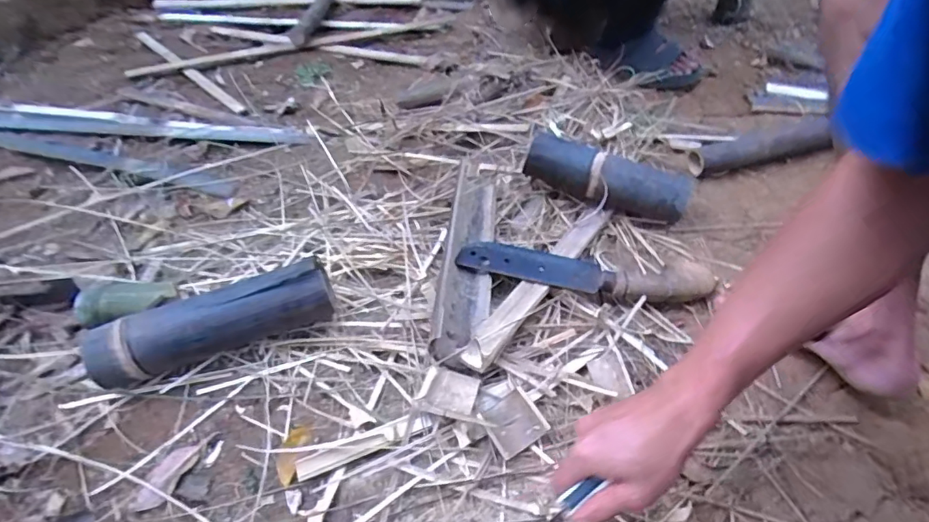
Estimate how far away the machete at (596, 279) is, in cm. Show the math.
Edge pixels: (454, 260), (715, 287)
True span ≈ 39.2 cm
Span in the image = √((715 − 454)² + (287 − 260)²) = 262 px
Focal length ≈ 520 px
Depth = focal length × true span / span in the image = 520 × 39.2 / 262 = 77.8 cm
